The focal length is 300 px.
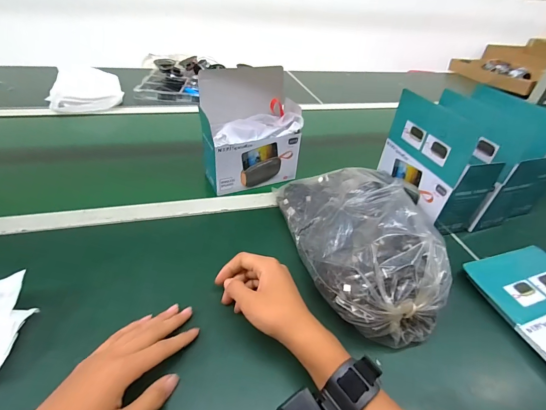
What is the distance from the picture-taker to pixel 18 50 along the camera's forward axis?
1333 mm

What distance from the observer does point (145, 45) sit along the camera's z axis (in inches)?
82.06

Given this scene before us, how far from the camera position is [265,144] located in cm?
55.6

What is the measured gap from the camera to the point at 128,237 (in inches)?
18.51

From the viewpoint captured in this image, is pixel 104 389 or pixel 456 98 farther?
pixel 456 98

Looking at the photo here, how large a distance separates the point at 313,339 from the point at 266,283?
2.95 inches

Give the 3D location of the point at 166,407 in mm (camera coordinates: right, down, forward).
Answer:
(-104, 198, 297)

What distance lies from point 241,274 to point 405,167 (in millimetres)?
356

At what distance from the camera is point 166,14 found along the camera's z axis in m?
2.145

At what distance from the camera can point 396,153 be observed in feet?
1.852

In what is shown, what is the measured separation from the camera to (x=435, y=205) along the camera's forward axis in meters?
0.494

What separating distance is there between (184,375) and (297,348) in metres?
0.124

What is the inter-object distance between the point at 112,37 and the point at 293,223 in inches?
77.86

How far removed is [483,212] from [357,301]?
328 mm

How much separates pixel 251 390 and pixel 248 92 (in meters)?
0.484

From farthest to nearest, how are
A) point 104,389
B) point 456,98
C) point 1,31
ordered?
point 1,31 → point 456,98 → point 104,389

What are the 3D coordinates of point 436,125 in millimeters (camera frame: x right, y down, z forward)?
(259, -126, 481)

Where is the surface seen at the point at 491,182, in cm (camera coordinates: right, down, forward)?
(34.3, -3.6, 47.9)

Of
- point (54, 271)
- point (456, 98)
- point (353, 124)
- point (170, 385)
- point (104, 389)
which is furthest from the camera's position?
point (353, 124)

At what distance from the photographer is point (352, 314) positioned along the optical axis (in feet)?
1.184

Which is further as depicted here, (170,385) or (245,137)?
(245,137)

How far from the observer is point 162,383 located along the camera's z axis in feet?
0.991
